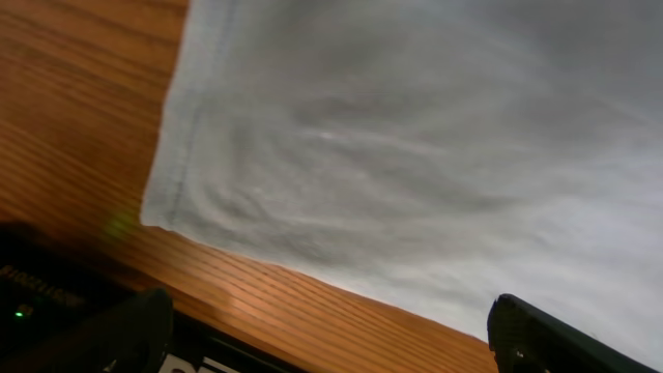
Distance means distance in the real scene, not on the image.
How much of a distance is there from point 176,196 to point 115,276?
89mm

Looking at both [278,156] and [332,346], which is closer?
[278,156]

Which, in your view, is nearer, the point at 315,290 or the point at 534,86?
the point at 534,86

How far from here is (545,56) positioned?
11.3 cm

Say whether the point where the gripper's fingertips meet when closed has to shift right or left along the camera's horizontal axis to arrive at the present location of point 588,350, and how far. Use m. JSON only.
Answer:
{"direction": "right", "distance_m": 0.049}

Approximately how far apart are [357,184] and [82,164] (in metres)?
0.14

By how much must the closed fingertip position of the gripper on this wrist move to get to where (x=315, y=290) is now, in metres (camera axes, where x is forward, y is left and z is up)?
(0.096, 0.009, -0.025)

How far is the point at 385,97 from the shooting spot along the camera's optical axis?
0.13m

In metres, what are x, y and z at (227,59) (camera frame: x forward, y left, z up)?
(0.130, 0.041, 0.050)

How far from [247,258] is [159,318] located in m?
0.10

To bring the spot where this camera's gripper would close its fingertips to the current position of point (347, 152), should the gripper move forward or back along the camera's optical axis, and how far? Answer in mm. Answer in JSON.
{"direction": "forward", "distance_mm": 48}

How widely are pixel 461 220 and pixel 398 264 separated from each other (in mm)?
40

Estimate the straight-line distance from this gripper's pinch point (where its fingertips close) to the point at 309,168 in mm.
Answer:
70

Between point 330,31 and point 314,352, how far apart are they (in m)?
0.20

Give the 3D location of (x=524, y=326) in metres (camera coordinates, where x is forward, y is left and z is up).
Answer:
(0.079, -0.046, -0.033)

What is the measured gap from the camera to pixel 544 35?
11.0 centimetres

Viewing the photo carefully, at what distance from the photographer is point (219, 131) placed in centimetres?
14.7

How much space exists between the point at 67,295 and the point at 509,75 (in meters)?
0.25

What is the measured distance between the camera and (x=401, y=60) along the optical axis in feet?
0.40

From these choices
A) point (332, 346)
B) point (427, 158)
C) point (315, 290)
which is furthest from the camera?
point (332, 346)

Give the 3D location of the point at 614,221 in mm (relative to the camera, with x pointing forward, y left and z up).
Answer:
(141, -119, -14)

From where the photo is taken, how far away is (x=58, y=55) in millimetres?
139

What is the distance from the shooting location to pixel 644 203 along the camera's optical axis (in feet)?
0.44

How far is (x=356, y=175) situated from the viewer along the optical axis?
0.15 metres

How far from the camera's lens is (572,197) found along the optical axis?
138 mm

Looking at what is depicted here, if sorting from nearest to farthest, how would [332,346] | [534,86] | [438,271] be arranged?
1. [534,86]
2. [438,271]
3. [332,346]

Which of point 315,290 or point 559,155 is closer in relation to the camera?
point 559,155
